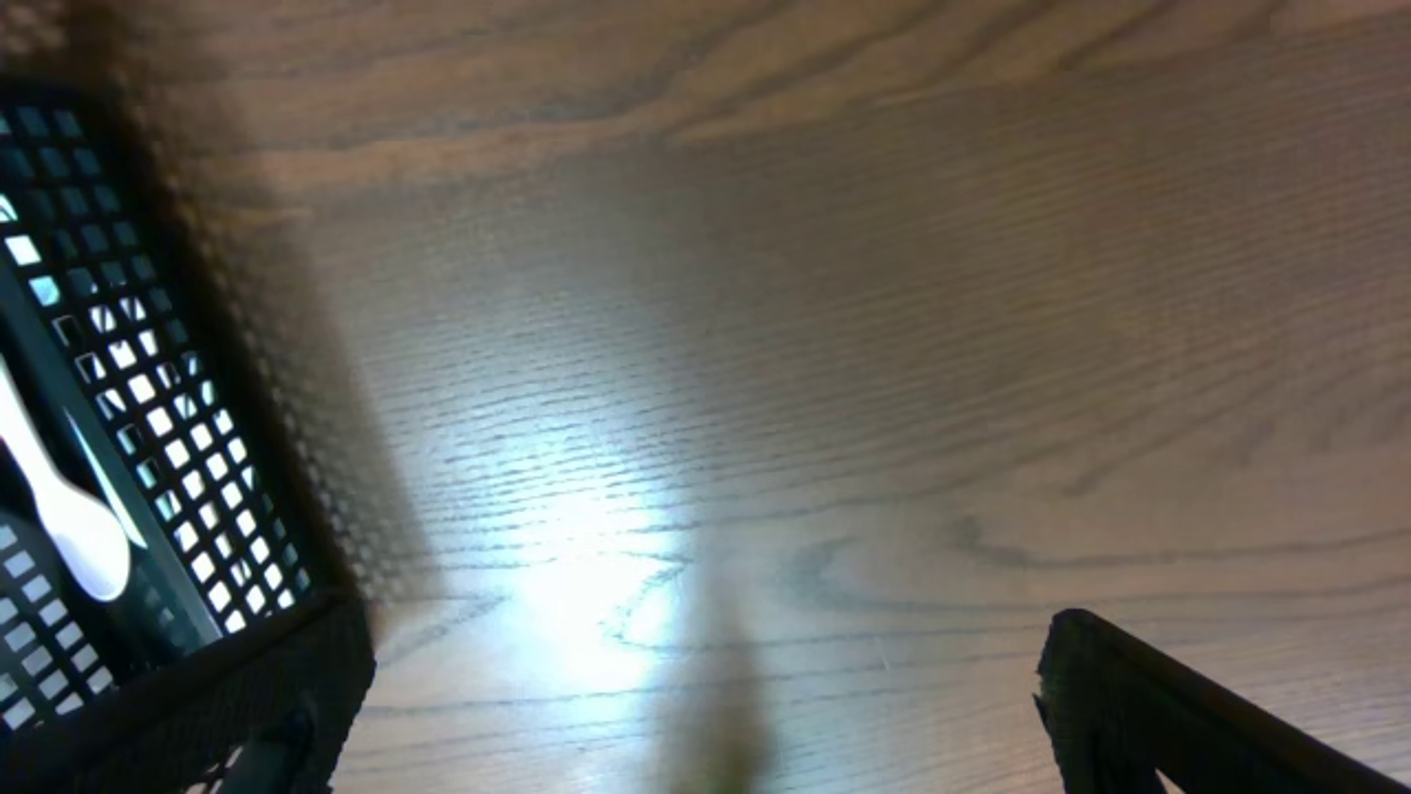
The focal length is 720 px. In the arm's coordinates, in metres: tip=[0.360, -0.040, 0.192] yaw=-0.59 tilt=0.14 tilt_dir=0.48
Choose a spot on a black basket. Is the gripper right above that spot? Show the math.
Black basket: pixel (135, 378)
Going straight down, the gripper lands at: (667, 328)
Error right in the image ≈ -0.174 m
Error up in the image ≈ -0.004 m
Image right, in the arm's axes = (cos(yaw), sin(yaw)) = (cos(-0.59), sin(-0.59)) = (0.831, -0.556)
Image up, in the arm's axes = (-sin(yaw), cos(yaw)) = (0.556, 0.831)
Move = error right × image right + error up × image up = -0.174 × (0.831, -0.556) + (-0.004) × (0.556, 0.831) = (-0.147, 0.093) m
Target = tip + move = (0.360, -0.040) + (-0.147, 0.093) = (0.213, 0.053) m
Distance to move = √((-0.147)² + 0.093²) = 0.174 m
Lined up (within 0.02 m)? 0.174 ≥ 0.02, so no
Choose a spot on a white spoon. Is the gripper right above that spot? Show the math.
White spoon: pixel (76, 517)
Going straight down, the gripper lands at: (667, 328)
Error right in the image ≈ -0.246 m
Error up in the image ≈ -0.077 m
Image right, in the arm's axes = (cos(yaw), sin(yaw)) = (cos(-0.59), sin(-0.59)) = (0.831, -0.556)
Image up, in the arm's axes = (-sin(yaw), cos(yaw)) = (0.556, 0.831)
Move = error right × image right + error up × image up = -0.246 × (0.831, -0.556) + (-0.077) × (0.556, 0.831) = (-0.247, 0.073) m
Target = tip + move = (0.360, -0.040) + (-0.247, 0.073) = (0.113, 0.033) m
Distance to move = √((-0.247)² + 0.073²) = 0.258 m
Lined up (within 0.02 m)? 0.258 ≥ 0.02, so no
